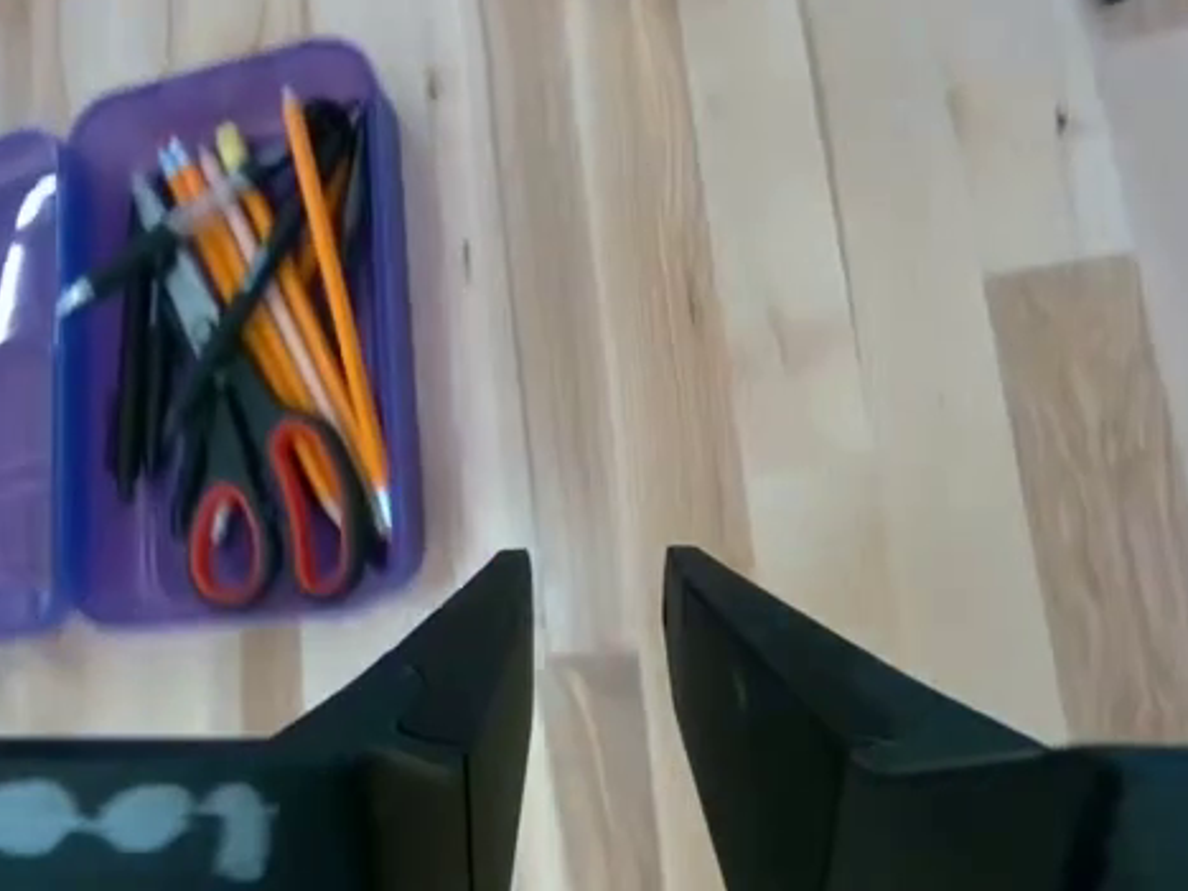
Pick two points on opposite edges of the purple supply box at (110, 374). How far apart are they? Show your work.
Actual size ~ 21.1 cm
Endpoints: (90, 107), (130, 625)
Apparent size = sqrt((130 - 90)**2 + (625 - 107)**2) = 520 px
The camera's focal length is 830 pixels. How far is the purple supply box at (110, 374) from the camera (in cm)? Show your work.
Depth = focal length * actual size / apparent size = 830 * 21.1 / 520 = 33.7 cm
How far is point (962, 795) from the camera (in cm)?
4.7
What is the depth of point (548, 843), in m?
0.288
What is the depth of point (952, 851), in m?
0.048
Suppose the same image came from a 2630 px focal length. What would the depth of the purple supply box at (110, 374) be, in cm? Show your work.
Depth = focal length * actual size / apparent size = 2630 * 21.1 / 520 = 106.7 cm
